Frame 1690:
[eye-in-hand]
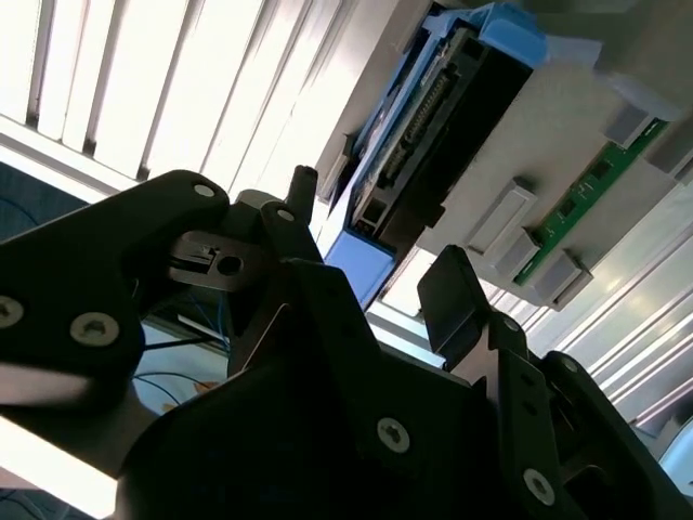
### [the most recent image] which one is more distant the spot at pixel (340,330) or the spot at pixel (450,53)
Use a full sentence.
Measured from the camera, the farther of the spot at pixel (340,330) and the spot at pixel (450,53) is the spot at pixel (450,53).

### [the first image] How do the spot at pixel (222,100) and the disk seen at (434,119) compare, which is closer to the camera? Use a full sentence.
The nearer to the camera, of the spot at pixel (222,100) and the disk seen at (434,119), is the disk seen at (434,119).

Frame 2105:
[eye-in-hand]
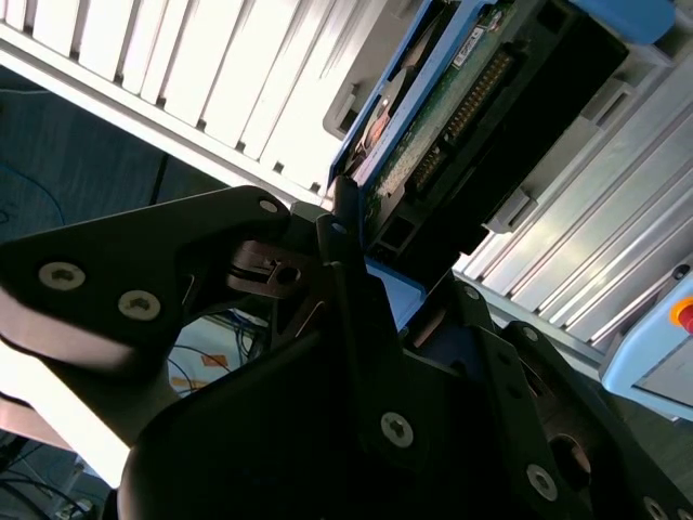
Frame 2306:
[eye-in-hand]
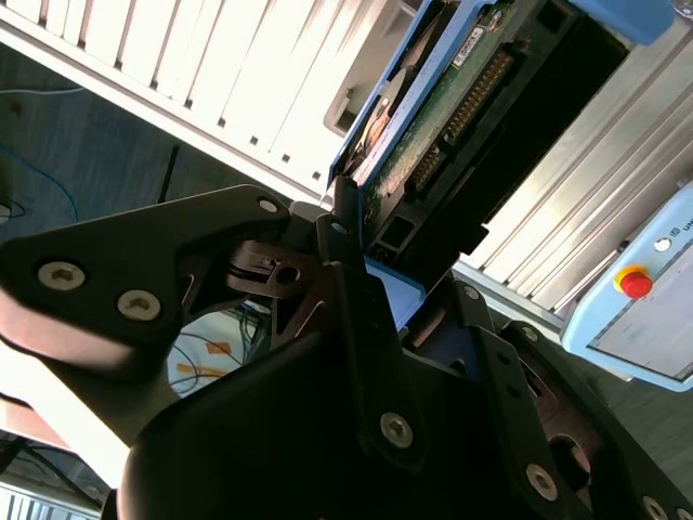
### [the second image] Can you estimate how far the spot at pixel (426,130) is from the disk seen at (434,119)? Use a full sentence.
As the crow flies, the disk seen at (434,119) to the spot at pixel (426,130) is 4mm.

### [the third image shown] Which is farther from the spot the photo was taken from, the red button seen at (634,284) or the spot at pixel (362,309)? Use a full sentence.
Of the red button seen at (634,284) and the spot at pixel (362,309), the one sitting further away is the red button seen at (634,284).

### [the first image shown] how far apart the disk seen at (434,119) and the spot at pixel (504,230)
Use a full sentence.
A straight line from the disk seen at (434,119) to the spot at pixel (504,230) would be 187mm long.

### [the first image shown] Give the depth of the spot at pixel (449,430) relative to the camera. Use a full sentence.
Relative to the camera, the spot at pixel (449,430) sits at a depth of 78mm.

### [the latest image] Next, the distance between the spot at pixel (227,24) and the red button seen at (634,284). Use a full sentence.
The 3D distance between the spot at pixel (227,24) and the red button seen at (634,284) comes to 513mm.

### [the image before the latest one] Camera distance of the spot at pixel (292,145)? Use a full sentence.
From the lens, the spot at pixel (292,145) is about 398mm away.

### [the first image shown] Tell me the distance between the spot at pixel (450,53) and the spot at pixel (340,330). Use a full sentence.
The Euclidean distance from the spot at pixel (450,53) to the spot at pixel (340,330) measures 85mm.

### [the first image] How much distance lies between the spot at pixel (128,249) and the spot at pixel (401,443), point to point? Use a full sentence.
The segment joining the spot at pixel (128,249) and the spot at pixel (401,443) has a length of 59mm.

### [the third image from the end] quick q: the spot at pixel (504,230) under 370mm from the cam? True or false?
true

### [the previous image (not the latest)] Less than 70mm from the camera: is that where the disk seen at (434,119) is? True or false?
false

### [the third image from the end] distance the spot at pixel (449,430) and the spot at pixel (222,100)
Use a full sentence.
The distance from the spot at pixel (449,430) to the spot at pixel (222,100) is 259mm.

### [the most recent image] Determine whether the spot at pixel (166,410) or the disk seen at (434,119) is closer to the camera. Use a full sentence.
The spot at pixel (166,410) and the disk seen at (434,119) differ in depth, and the closer of them is the spot at pixel (166,410).

